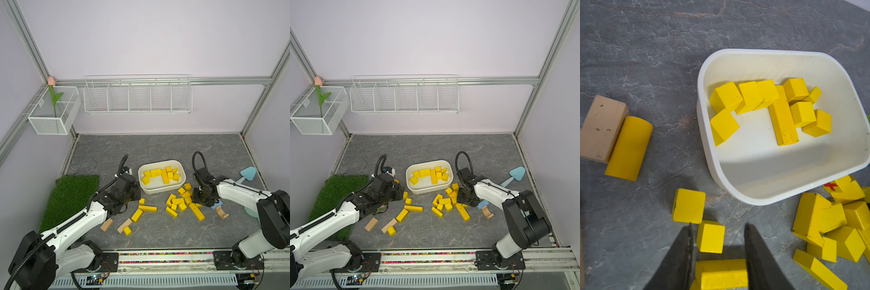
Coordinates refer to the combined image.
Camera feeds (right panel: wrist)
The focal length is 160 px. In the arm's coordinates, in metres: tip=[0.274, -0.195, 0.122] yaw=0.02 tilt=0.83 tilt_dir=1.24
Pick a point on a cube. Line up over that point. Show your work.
Cube: pixel (711, 241)
Spot straight below the gripper: (689, 218)
Offset right in the image ≈ 0.025 m
Offset up in the image ≈ -0.022 m
Image right, in the arm's axes = (cos(yaw), sin(yaw)) = (cos(0.02), sin(0.02)) = (1.000, 0.020)
Image up, in the arm's axes = (-sin(yaw), cos(yaw)) = (-0.020, 1.000)
Move = offset right × image right + offset up × image up = 0.025 × (1.000, 0.020) + (-0.022) × (-0.020, 1.000) = (0.025, -0.021) m
New position = tip + move = (0.274, -0.195) + (0.025, -0.021) = (0.299, -0.216) m
Distance to move = √(0.025² + (-0.021)²) = 0.033 m
Lined up before moving (within 0.02 m)? 0.033 ≥ 0.02, so no
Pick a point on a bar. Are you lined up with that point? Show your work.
Bar: pixel (721, 273)
Spot straight below the gripper: (689, 218)
Offset right in the image ≈ 0.034 m
Offset up in the image ≈ -0.049 m
Image right, in the arm's axes = (cos(yaw), sin(yaw)) = (cos(0.02), sin(0.02)) = (1.000, 0.020)
Image up, in the arm's axes = (-sin(yaw), cos(yaw)) = (-0.020, 1.000)
Move = offset right × image right + offset up × image up = 0.034 × (1.000, 0.020) + (-0.049) × (-0.020, 1.000) = (0.035, -0.048) m
New position = tip + move = (0.274, -0.195) + (0.035, -0.048) = (0.309, -0.243) m
Distance to move = √(0.035² + (-0.048)²) = 0.059 m
Lined up (within 0.02 m)? 0.059 ≥ 0.02, so no
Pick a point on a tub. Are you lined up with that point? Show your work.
Tub: pixel (782, 170)
Spot straight below the gripper: (689, 218)
Offset right in the image ≈ 0.147 m
Offset up in the image ≈ 0.054 m
Image right, in the arm's axes = (cos(yaw), sin(yaw)) = (cos(0.02), sin(0.02)) = (1.000, 0.020)
Image up, in the arm's axes = (-sin(yaw), cos(yaw)) = (-0.020, 1.000)
Move = offset right × image right + offset up × image up = 0.147 × (1.000, 0.020) + 0.054 × (-0.020, 1.000) = (0.146, 0.057) m
New position = tip + move = (0.274, -0.195) + (0.146, 0.057) = (0.420, -0.138) m
Distance to move = √(0.146² + 0.057²) = 0.157 m
Lined up (within 0.02 m)? 0.157 ≥ 0.02, so no
